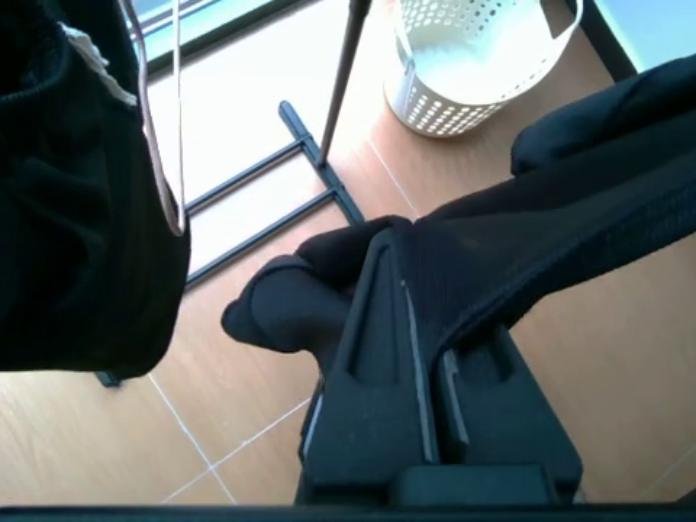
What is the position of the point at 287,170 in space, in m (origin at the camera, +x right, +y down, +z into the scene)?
(-0.158, -0.242, 1.277)

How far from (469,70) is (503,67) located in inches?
4.66

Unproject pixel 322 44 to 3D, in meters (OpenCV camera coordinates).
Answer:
(-0.069, -0.615, 1.343)

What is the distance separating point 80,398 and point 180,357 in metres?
0.244

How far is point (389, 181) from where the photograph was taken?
1.324 meters

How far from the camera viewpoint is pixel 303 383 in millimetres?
1238

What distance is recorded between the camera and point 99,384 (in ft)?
3.850

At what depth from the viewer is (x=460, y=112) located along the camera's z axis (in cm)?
108.6

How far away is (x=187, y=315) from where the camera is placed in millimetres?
1219

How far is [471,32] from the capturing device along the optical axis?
1295mm

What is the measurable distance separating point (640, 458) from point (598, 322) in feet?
1.370

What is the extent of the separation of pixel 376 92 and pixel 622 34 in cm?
75.7

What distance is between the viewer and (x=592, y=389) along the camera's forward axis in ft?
4.376

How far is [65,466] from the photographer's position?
45.23 inches

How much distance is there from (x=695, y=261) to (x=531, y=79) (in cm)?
84.3

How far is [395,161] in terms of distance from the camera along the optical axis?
133.2 cm

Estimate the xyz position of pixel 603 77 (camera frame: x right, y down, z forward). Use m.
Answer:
(0.819, -0.587, 1.451)

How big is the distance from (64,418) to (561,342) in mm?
1316
